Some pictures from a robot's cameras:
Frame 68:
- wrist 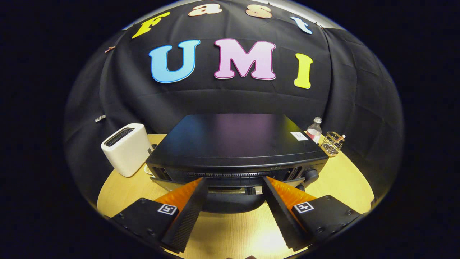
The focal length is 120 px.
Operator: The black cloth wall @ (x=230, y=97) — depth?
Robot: 65.2 cm
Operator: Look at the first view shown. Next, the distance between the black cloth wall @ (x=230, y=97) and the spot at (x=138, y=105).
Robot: 58.8 cm
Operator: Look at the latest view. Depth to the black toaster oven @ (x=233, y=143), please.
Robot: 20.4 cm
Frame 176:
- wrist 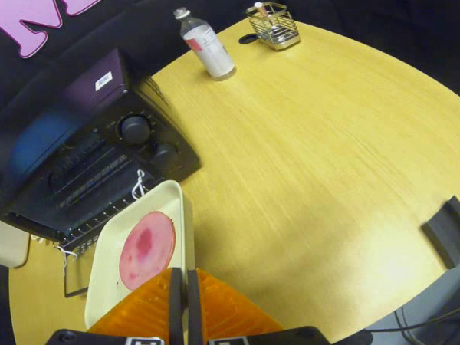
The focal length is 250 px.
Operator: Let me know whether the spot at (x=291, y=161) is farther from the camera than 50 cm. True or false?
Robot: False
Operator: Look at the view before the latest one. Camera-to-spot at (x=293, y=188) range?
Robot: 10.2 cm
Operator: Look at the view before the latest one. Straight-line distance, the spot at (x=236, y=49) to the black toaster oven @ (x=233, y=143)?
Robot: 64.2 cm
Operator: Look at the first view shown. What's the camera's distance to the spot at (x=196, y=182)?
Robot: 12.7 cm
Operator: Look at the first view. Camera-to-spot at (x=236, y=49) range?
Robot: 49.4 cm
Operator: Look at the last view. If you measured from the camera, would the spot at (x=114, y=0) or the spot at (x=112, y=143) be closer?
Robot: The spot at (x=112, y=143)
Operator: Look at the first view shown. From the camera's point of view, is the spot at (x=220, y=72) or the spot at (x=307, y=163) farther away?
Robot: The spot at (x=220, y=72)
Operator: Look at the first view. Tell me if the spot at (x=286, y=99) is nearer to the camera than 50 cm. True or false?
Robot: False
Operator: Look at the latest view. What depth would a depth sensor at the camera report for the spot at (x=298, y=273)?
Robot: 25.5 cm
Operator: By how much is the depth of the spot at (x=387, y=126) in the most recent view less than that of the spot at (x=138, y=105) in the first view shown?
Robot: 24.6 cm
